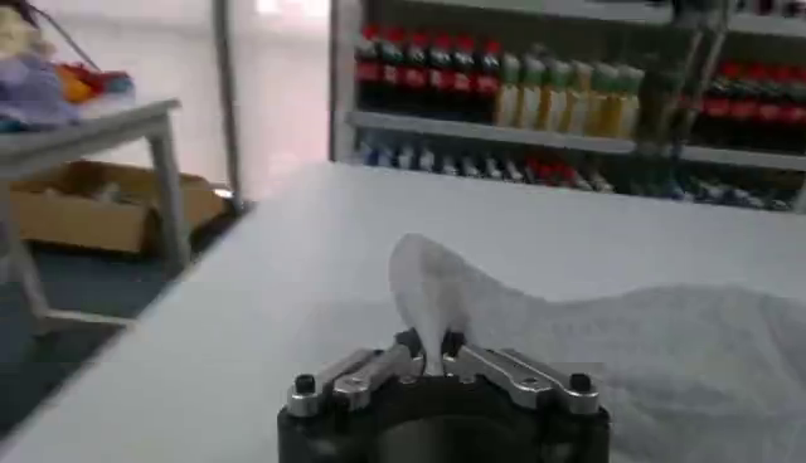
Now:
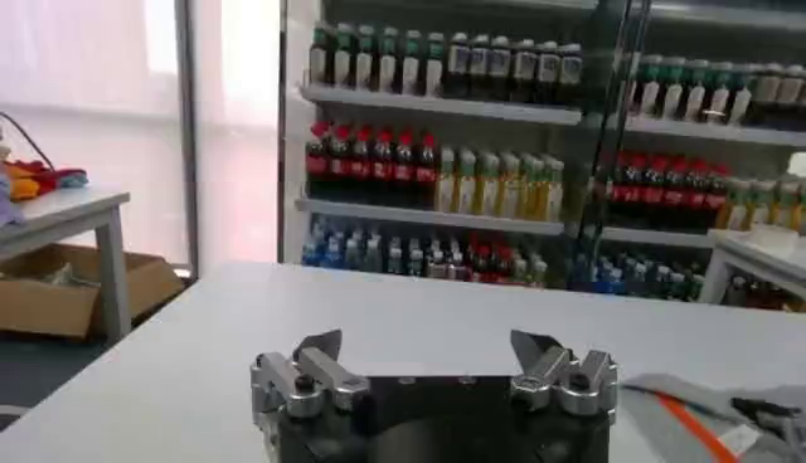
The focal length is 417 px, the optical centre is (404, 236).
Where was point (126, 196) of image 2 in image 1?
[176, 103]
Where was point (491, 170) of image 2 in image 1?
[561, 79]
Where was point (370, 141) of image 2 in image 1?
[427, 46]
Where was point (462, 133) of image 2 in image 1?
[526, 39]
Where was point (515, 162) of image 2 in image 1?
[588, 71]
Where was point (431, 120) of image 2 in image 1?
[490, 23]
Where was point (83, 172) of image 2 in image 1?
[129, 78]
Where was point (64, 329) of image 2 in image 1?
[117, 245]
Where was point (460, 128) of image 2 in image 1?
[523, 33]
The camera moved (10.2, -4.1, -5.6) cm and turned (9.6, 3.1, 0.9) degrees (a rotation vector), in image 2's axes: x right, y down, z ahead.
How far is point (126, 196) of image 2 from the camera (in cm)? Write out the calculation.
In image 1: (176, 103)
Lens distortion: small
Without the rotation = (176, 103) rotated by (-9.6, -3.1, -0.9) degrees = (154, 178)
Disparity in x = 154 − 126 = 28 px
Pixels from centre = 154 − 404 = -250 px
Depth = (focal length × move right − pixels from centre × move ahead) / disparity = (417 × 10.2 − (-250) × (-5.6)) / 28 = (4253.4 − 1400) / 28 = 2853.4 / 28 = 101.9 cm
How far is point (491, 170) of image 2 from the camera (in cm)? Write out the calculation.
In image 1: (561, 79)
Lens distortion: small
Without the rotation = (561, 79) rotated by (-9.6, -3.1, -0.9) degrees = (527, 155)
Disparity in x = 527 − 491 = 36 px
Pixels from centre = 527 − 404 = 123 px
Depth = (focal length × move right − pixels from centre × move ahead) / disparity = (417 × 10.2 − 123 × (-5.6)) / 36 = (4253.4 − (-688.8)) / 36 = 4942.2 / 36 = 137.3 cm
